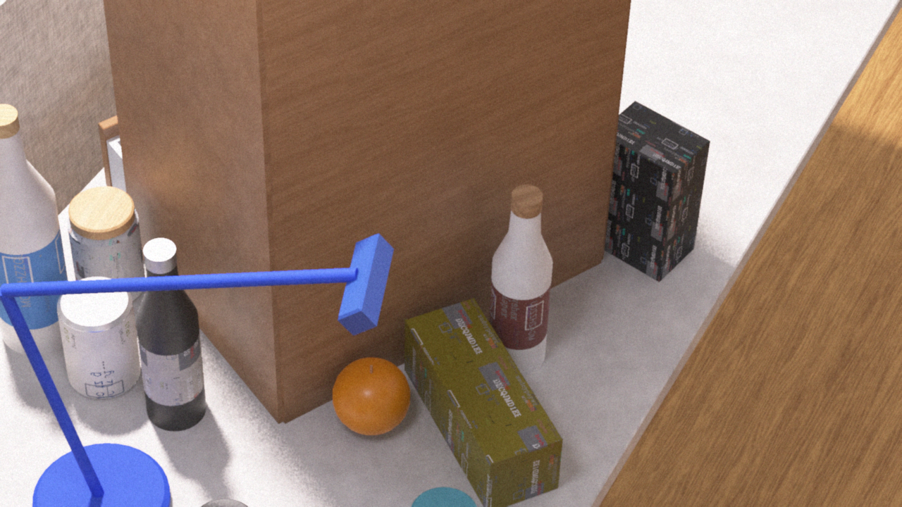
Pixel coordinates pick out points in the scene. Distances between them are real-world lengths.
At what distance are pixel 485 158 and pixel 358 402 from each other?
269mm

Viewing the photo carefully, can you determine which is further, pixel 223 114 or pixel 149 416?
pixel 149 416

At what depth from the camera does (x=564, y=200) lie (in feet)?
7.206

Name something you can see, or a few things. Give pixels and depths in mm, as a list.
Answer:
- can [99, 342]: 2098 mm
- jar [105, 235]: 2170 mm

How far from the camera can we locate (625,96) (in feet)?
8.209

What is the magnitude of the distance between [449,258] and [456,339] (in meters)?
0.082

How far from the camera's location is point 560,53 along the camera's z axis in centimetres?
203.7

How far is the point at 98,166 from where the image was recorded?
2593 mm

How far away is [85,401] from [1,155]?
11.14 inches

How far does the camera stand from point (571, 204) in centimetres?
220.8

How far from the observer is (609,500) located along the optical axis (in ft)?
9.413

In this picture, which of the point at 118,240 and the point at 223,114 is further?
the point at 118,240

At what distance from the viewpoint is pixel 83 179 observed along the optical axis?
2.571 metres

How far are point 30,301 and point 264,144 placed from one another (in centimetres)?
40.3

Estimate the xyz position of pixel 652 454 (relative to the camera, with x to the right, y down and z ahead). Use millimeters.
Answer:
(277, 276, 2925)

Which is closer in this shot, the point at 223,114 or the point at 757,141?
the point at 223,114

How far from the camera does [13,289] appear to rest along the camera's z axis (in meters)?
1.856

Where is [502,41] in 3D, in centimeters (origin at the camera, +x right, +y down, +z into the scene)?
(4.7, -19.6, 197.3)
